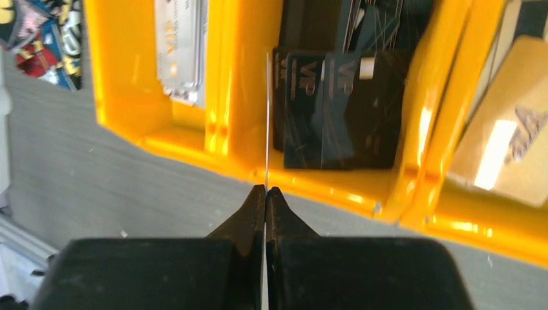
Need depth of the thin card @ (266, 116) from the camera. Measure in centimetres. ~21.1 cm.
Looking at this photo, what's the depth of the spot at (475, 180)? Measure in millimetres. ~173 mm.
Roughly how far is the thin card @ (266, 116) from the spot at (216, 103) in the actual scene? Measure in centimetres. ~4.8 cm.
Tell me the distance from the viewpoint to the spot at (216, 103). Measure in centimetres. ~17.4 cm.
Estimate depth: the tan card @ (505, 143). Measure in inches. ~6.4 in.
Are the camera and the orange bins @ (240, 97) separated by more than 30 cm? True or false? False.
